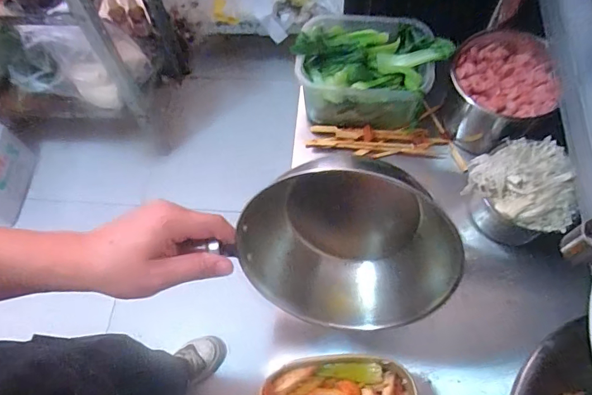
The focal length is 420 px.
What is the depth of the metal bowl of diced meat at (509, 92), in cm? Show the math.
Edges: (486, 31), (486, 152)
Actual span ≈ 17.5 cm
Span in the image = 152 − 31 = 121 px
Distance from the camera = focal length × actual span ÷ span in the image = 420 × 17.5 ÷ 121 = 60.7 cm
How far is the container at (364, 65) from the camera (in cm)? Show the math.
Edges: (293, 49), (455, 49)
Actual span ≈ 23.7 cm
Span in the image = 455 − 293 = 162 px
Distance from the camera = focal length × actual span ÷ span in the image = 420 × 23.7 ÷ 162 = 61.4 cm
